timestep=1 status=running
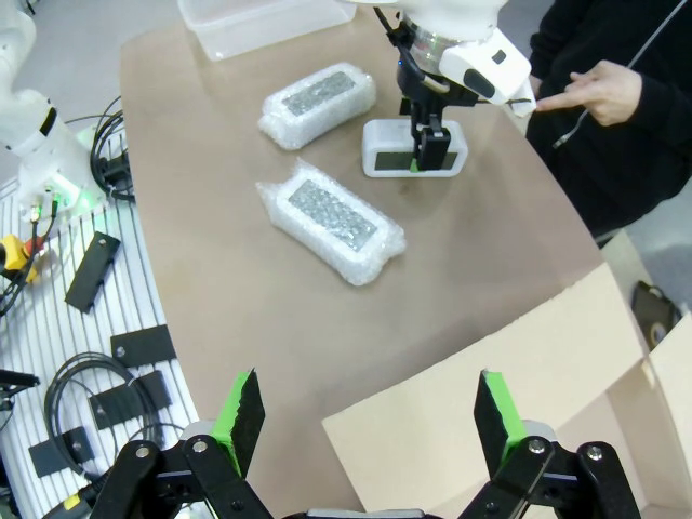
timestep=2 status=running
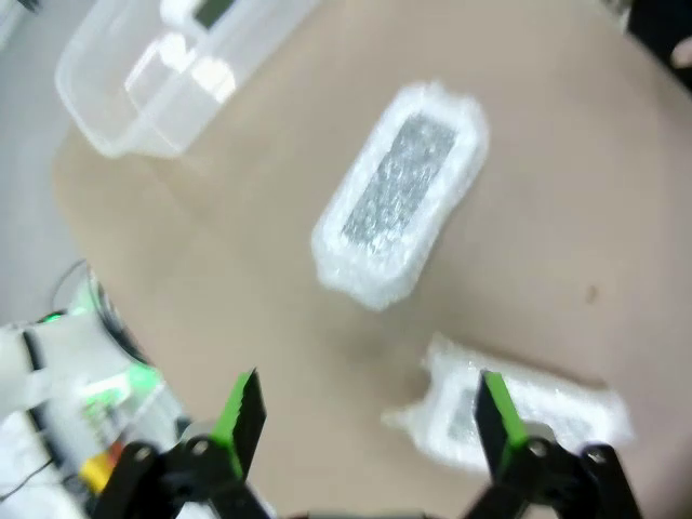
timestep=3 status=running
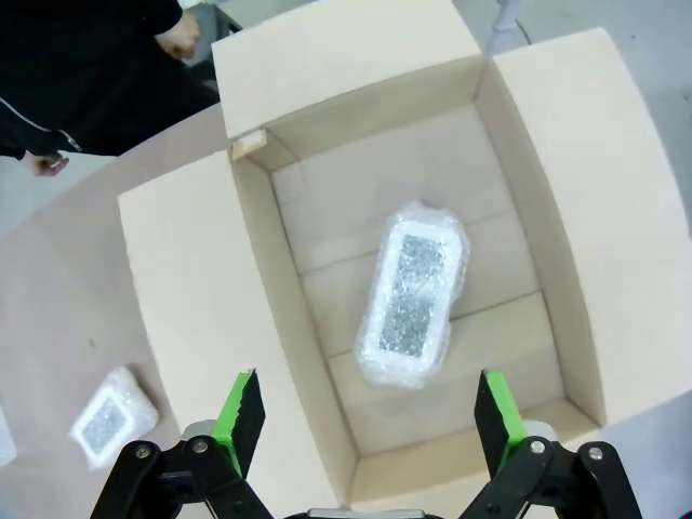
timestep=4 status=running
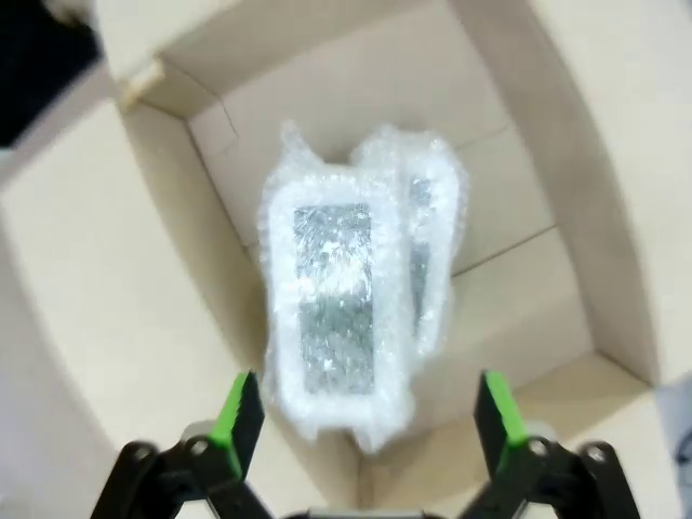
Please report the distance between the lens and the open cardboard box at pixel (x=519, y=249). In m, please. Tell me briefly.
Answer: Around 0.302m.
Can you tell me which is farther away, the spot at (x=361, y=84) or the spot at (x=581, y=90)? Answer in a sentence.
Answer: The spot at (x=361, y=84) is farther.
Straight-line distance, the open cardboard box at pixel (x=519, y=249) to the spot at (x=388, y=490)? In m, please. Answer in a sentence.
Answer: I get 0.225m.
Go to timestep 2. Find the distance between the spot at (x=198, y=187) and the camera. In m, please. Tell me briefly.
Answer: Somewhere near 0.376m.
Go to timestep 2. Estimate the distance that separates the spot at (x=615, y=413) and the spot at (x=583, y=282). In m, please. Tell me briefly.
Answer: Approximately 0.111m.
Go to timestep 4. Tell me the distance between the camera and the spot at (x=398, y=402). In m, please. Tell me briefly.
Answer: Looks like 0.220m.
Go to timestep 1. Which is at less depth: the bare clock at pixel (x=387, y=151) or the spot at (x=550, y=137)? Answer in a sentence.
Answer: The bare clock at pixel (x=387, y=151) is closer.
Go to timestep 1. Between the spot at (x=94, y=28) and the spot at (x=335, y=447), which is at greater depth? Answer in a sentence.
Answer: The spot at (x=94, y=28) lies farther out.
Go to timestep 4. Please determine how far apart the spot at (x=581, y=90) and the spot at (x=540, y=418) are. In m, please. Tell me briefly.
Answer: About 0.242m.
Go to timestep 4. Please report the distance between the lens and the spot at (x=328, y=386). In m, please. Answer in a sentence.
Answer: It's about 0.222m away.
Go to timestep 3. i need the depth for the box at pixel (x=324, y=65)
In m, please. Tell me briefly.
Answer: Estimated at 0.315m.
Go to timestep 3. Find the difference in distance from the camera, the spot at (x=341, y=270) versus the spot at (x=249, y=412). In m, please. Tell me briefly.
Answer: 0.297m.
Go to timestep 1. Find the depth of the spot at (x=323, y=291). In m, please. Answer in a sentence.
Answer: The depth is 0.476m.
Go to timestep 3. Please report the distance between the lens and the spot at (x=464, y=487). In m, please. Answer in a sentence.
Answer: It's about 0.303m away.
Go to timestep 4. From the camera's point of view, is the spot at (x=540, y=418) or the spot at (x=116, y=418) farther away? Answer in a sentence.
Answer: The spot at (x=540, y=418) is more distant.
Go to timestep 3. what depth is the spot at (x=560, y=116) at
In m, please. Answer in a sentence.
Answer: The spot at (x=560, y=116) sits about 0.282m away.
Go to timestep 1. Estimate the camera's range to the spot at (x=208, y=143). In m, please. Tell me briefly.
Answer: About 0.550m.
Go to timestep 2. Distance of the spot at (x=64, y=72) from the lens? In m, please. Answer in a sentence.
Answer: Its depth is about 0.322m.
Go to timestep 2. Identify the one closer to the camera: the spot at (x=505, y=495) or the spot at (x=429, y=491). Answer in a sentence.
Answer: The nearer one is the spot at (x=505, y=495).
